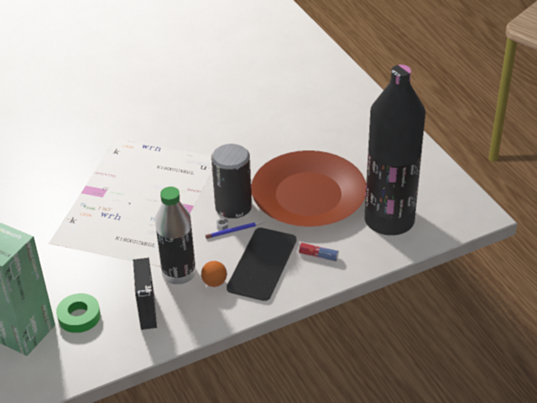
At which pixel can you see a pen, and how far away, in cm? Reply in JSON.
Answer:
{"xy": [232, 229], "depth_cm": 177.4}

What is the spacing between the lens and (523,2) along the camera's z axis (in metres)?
3.762

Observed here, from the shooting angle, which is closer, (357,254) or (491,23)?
(357,254)

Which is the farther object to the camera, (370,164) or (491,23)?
(491,23)

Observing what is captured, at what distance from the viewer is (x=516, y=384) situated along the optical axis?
2.483 meters

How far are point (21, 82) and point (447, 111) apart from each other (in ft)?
5.212

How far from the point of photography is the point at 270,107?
2.043m

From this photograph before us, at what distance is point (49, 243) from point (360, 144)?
60.6 centimetres

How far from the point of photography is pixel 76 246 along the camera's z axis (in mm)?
1762

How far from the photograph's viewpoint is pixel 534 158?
3106mm

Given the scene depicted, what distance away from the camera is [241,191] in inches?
69.35

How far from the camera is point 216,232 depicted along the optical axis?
5.801 feet

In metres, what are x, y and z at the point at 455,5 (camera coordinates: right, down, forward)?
(0.680, -0.713, 3.756)

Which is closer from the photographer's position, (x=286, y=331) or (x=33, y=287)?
(x=33, y=287)

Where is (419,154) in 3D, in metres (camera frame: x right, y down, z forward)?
(0.244, -0.075, 1.669)

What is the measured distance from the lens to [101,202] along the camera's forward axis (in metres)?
1.843

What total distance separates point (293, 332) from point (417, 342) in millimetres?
313

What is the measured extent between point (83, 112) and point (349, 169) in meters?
0.553
